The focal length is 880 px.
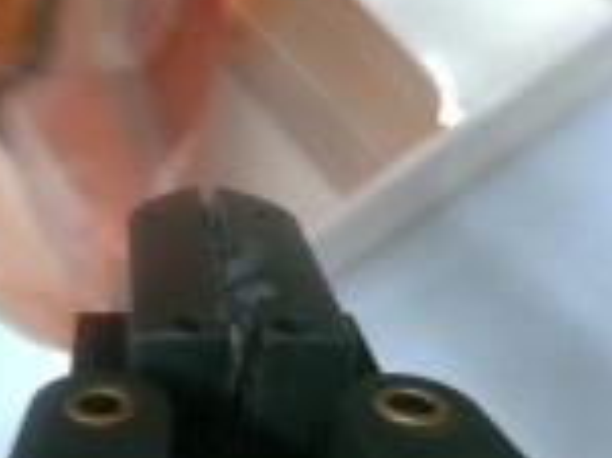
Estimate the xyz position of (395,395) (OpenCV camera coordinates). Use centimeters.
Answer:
(0.7, 1.4, 7.8)

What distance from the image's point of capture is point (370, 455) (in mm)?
69

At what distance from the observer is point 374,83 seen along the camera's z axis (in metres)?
0.28

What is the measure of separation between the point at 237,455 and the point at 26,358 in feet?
0.70

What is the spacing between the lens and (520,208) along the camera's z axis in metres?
0.28

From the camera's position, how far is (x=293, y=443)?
0.268 feet

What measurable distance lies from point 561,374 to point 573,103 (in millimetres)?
81

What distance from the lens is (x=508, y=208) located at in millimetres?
278

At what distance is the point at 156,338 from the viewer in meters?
0.08

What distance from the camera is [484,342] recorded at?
0.26 meters

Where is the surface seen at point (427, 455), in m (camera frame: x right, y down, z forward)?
(0.009, 0.017, 0.070)

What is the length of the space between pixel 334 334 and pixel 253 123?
22.4 cm

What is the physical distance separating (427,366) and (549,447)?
0.04 metres

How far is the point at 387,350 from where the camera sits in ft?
0.87

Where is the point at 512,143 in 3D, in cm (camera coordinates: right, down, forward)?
(5.8, -2.5, 27.5)

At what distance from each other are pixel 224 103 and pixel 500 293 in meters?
0.11

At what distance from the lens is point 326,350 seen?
0.266 feet
